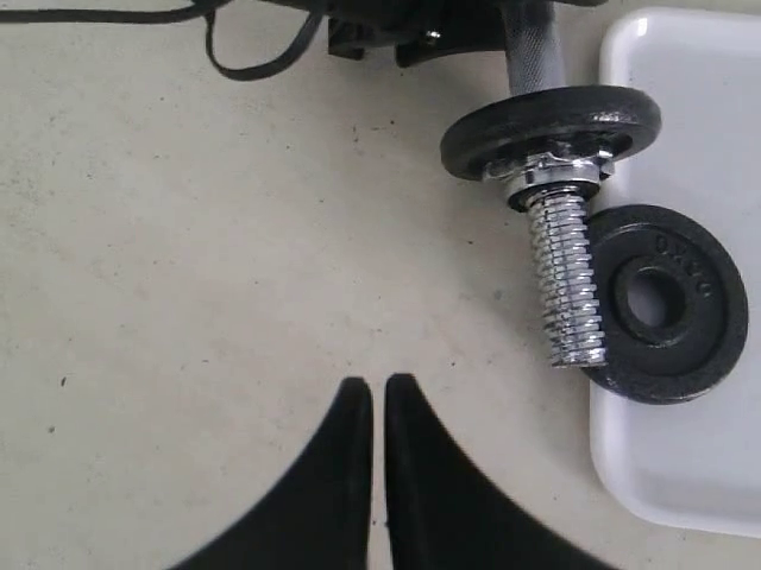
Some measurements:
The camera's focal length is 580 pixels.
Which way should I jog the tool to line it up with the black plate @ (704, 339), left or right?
The black plate @ (704, 339)? right.
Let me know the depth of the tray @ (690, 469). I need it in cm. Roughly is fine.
Roughly 27cm.
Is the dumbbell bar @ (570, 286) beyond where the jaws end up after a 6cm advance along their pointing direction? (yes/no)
yes
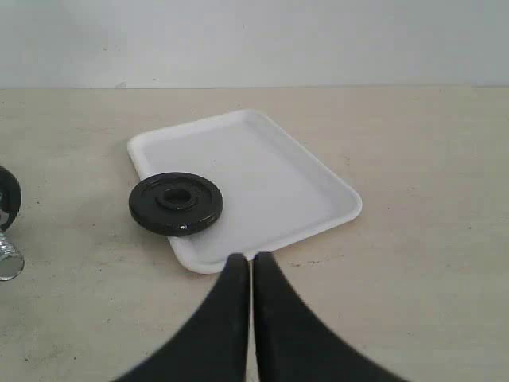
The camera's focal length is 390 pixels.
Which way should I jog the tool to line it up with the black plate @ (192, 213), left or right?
The black plate? left.
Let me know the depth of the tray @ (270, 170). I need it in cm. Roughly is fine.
Roughly 47cm.
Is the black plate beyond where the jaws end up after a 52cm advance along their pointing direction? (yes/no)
no
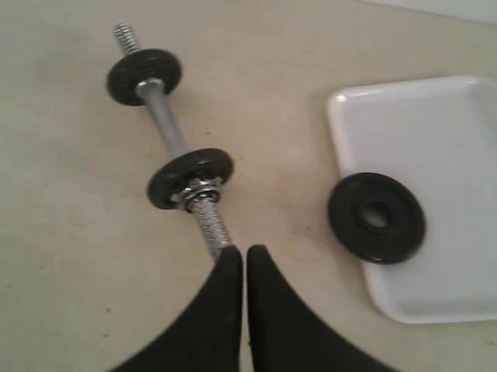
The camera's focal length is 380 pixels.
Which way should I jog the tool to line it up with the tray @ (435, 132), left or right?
The tray @ (435, 132)? right.
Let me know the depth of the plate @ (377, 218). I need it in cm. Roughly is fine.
Roughly 38cm.
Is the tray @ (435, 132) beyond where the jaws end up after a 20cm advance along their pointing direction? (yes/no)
yes
